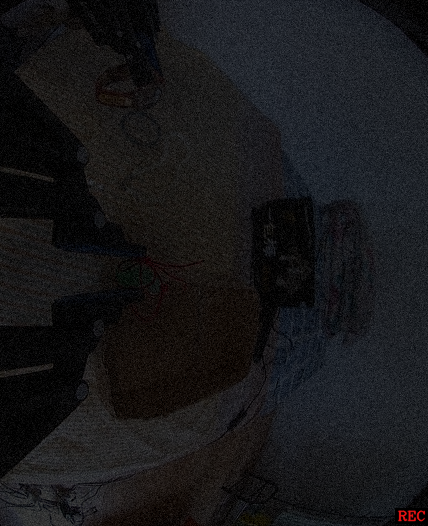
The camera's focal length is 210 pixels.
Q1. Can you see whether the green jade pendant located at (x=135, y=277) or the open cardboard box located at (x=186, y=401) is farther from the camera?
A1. open cardboard box

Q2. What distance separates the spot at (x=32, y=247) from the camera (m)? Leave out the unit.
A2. 0.163

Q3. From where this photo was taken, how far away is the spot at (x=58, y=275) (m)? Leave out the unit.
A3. 0.186

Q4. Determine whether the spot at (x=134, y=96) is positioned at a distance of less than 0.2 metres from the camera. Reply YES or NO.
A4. YES.

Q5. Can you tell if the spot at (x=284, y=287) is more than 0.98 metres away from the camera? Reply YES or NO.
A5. NO.

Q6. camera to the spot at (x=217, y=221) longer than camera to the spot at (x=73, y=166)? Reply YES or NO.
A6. YES.

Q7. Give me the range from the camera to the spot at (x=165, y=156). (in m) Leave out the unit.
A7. 0.297

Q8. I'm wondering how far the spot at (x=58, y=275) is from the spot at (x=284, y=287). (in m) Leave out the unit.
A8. 0.389

